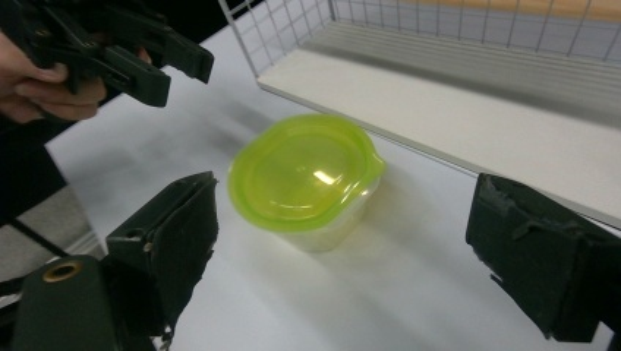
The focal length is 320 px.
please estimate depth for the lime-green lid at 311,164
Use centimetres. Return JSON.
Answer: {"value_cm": 22.4}
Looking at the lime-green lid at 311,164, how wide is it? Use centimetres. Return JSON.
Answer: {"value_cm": 9.9}
